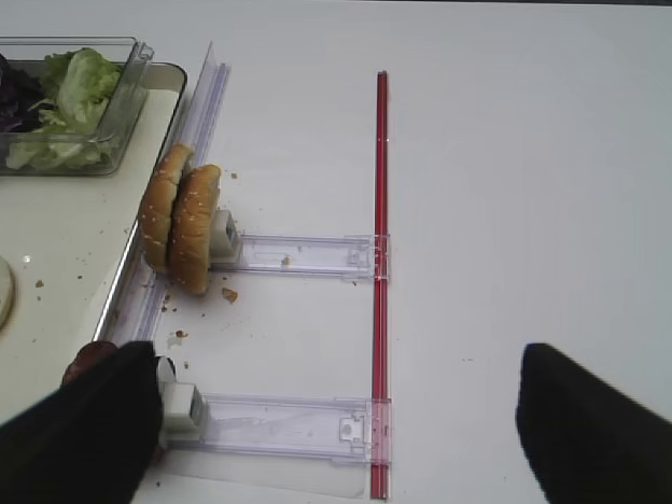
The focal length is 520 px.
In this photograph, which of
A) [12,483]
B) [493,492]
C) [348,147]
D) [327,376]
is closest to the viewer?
[12,483]

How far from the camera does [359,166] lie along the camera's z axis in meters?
0.447

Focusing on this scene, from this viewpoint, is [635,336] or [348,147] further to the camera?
[348,147]

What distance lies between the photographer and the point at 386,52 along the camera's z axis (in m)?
0.540

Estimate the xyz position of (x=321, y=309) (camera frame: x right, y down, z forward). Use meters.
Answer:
(-0.010, 0.040, 0.369)

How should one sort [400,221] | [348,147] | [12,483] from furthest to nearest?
1. [348,147]
2. [400,221]
3. [12,483]

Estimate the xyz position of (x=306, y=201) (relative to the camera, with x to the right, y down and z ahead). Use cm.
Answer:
(-2.4, -4.1, 42.4)

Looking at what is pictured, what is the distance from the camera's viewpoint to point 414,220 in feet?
1.348

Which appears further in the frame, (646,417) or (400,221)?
(400,221)

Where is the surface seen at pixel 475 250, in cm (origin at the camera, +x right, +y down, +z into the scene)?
(10.5, -0.1, 39.4)

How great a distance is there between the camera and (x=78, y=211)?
1.381 feet

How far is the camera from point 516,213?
1.361 ft

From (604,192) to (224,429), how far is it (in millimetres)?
342

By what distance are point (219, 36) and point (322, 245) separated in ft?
0.988

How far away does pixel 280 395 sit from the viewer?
0.335m

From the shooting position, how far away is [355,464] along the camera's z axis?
1.020 ft

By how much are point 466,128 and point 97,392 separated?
0.432 metres

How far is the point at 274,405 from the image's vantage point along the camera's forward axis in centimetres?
33.2

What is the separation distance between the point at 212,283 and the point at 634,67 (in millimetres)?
464

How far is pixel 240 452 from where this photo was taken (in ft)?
1.036

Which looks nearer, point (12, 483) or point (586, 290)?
point (12, 483)

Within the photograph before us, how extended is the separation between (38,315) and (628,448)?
38.0cm

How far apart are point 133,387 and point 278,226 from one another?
0.310 meters
